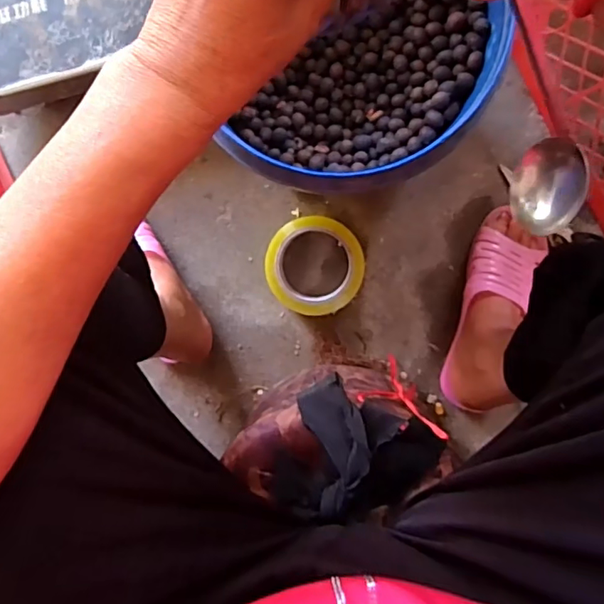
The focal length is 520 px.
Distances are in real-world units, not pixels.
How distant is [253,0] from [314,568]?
0.298 meters

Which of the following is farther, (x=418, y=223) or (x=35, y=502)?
(x=418, y=223)

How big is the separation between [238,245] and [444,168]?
0.870 feet

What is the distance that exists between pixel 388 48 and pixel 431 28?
1.53 inches

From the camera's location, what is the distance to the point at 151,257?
1.877 feet

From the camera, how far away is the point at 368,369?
62.7cm

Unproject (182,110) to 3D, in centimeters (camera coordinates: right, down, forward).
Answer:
(-4.8, -7.7, 19.4)

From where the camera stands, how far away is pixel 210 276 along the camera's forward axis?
2.102 ft

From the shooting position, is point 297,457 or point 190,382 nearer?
point 297,457

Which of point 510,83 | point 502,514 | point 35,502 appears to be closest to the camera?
point 35,502

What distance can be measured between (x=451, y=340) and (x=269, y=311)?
21.5 cm

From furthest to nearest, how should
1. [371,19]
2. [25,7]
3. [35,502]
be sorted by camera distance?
[25,7]
[371,19]
[35,502]

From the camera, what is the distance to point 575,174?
28.0 cm

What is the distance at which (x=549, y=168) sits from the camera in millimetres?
295

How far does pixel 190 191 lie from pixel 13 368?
0.471 metres

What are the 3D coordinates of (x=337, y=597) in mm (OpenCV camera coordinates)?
(15, 132, 271)

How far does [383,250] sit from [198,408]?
294 millimetres

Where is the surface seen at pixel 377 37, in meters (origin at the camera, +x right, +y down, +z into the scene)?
(0.068, -0.238, 0.432)

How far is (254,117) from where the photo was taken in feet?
1.446

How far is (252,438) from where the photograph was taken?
478mm

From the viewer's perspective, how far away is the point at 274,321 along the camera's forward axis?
64.4 cm

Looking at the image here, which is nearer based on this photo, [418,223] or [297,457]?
[297,457]

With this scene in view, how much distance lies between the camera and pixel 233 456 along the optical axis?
0.478 metres
